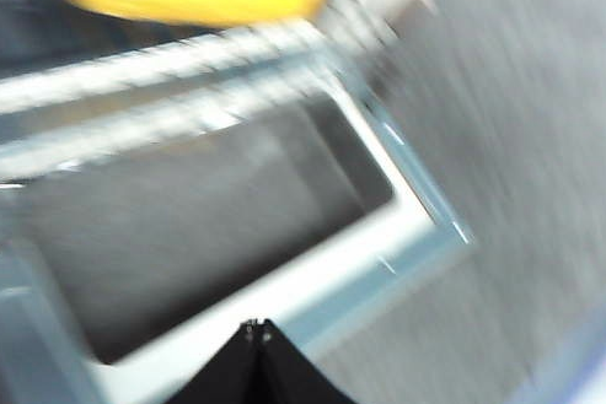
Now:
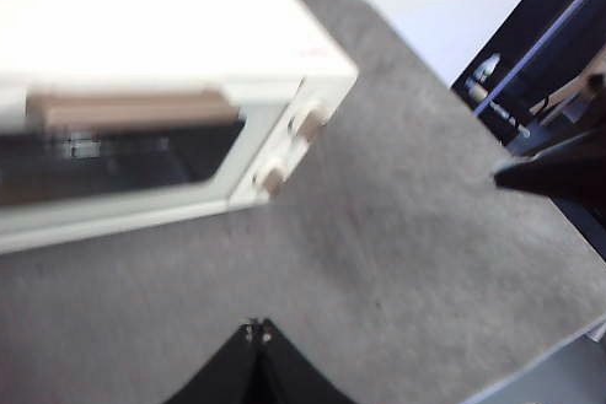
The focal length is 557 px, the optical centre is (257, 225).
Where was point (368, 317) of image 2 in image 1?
[496, 204]
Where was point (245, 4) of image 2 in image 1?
out of view
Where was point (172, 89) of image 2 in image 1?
out of view
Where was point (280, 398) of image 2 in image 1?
on the gripper
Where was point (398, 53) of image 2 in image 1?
out of view
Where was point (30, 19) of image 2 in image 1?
out of view
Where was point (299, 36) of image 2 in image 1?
out of view
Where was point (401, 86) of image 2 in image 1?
out of view
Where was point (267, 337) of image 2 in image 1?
on the gripper
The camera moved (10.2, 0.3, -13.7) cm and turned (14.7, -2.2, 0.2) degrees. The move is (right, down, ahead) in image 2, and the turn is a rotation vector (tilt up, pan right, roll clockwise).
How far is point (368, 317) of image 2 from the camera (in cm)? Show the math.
Same point in image 1: (496, 204)
Lens distortion: small
With the camera's turn undone = (496, 204) rotated by (-14.7, 2.2, -0.2) degrees = (528, 349)
Shift in x = 528 - 368 = 160 px
Pixels from centre = 528 - 257 = 271 px
Depth = (focal length · move right - pixels from centre · move ahead) / shift = (557 · 10.2 - 271 · (-13.7)) / 160 = (5681.4 - (-3712.7)) / 160 = 9394.1 / 160 = 58.7 cm
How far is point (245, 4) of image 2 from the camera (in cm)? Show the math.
Same point in image 1: out of view, so can't triangulate
Estimated depth ≈ 46.3 cm
